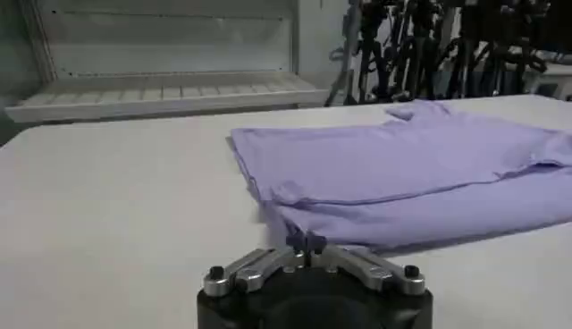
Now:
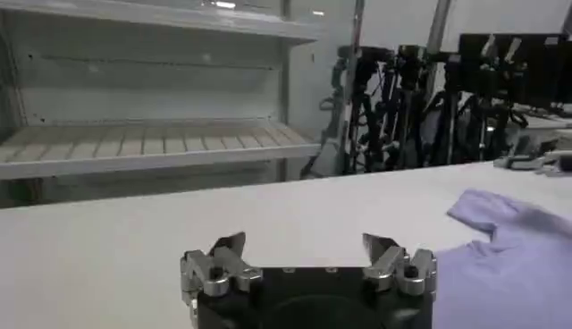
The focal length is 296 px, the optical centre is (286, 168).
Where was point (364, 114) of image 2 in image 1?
[373, 61]
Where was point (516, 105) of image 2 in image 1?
[540, 53]
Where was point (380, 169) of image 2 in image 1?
hidden
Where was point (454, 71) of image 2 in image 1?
[469, 14]
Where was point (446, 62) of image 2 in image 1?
[462, 6]
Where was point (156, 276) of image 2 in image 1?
[180, 162]
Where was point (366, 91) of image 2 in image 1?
[377, 39]
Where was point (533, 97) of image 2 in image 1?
[559, 42]
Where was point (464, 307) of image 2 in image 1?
[434, 182]
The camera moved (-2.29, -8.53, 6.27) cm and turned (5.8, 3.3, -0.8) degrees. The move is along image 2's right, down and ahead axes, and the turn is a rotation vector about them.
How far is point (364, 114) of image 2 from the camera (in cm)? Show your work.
Match in image 1: (373, 61)
Lens distortion: small
Corrected for the turn = (373, 61) rotated by (-5.8, -3.3, 0.8) degrees = (354, 96)
Parallax in y = 96 - 114 = -18 px
Pixels from centre = 96 - 168 = -72 px
Depth = (focal length × move down - pixels from centre × move ahead) / parallax = (296 × (-8.53) - (-72) × 6.27) / (-18) = (-2524.88 - (-451.44)) / (-18) = -2073.44 / (-18) = 115.2 cm
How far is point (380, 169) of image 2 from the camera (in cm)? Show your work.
Match in image 1: hidden, so can't triangulate
Estimated depth ≈ 134.1 cm
